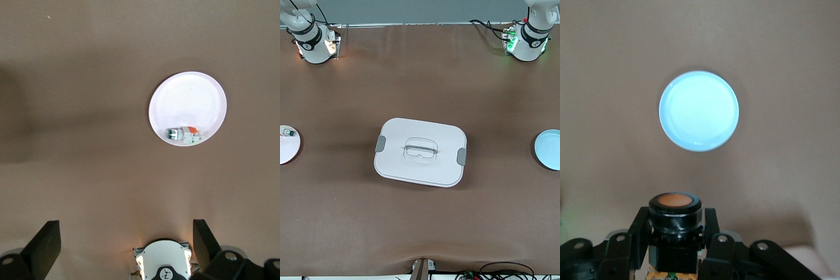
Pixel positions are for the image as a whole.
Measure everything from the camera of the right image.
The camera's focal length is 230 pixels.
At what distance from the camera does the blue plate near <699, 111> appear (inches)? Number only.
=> 21.4
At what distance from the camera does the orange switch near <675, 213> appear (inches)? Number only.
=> 5.5
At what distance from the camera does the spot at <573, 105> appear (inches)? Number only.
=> 21.7
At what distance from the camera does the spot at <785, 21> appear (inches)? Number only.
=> 19.3
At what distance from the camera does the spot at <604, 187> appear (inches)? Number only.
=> 23.9
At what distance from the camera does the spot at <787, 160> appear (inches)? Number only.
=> 22.5
